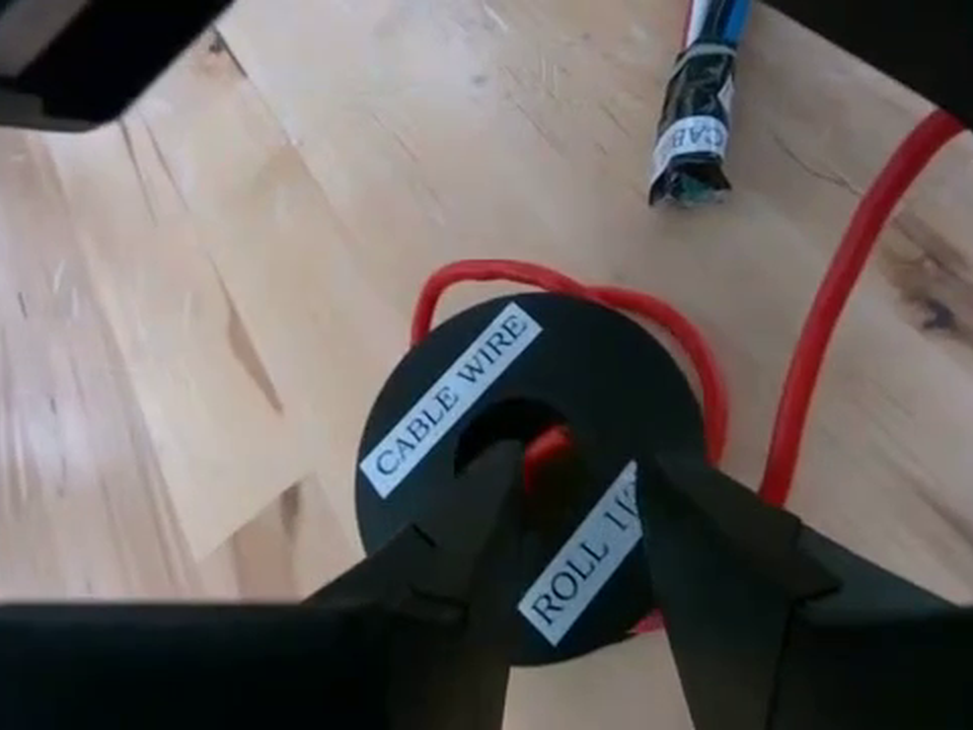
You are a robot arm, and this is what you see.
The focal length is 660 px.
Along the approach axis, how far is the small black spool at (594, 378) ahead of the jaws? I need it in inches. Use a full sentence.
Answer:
The forward distance from the fingertips along the gripper's axis to the small black spool at (594, 378) is 0.7 inches.
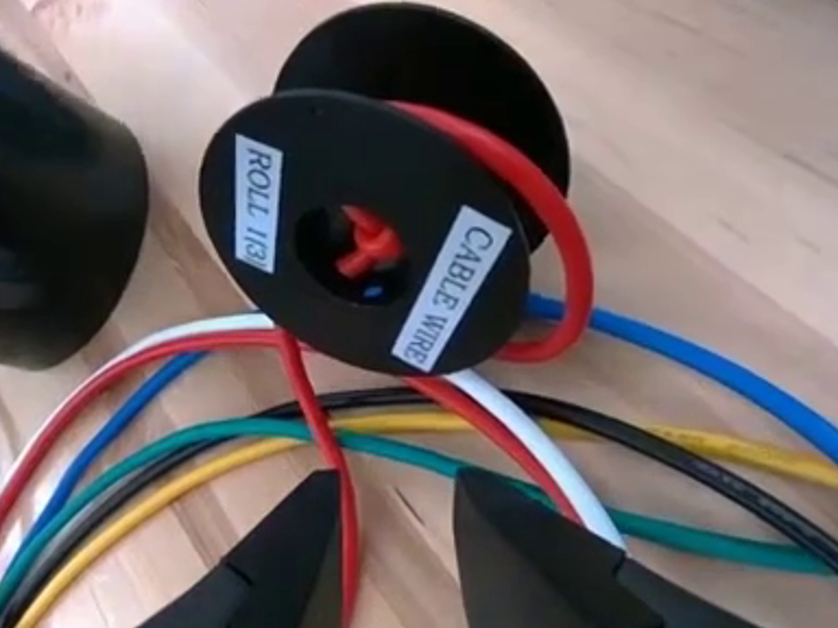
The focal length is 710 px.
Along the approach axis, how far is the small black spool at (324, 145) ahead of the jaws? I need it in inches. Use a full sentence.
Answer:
The forward distance from the fingertips along the gripper's axis to the small black spool at (324, 145) is 1.2 inches.
